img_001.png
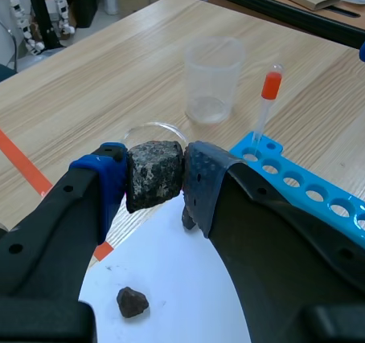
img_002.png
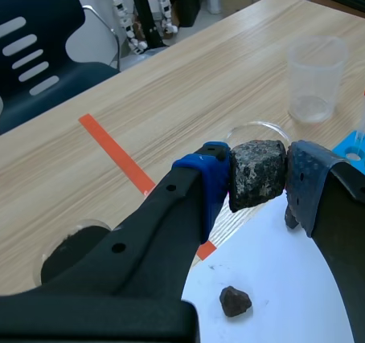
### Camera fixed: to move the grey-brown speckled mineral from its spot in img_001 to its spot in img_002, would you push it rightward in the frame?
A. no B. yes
B.

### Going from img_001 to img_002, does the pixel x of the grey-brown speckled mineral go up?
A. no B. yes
B.

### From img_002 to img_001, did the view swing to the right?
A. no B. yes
B.

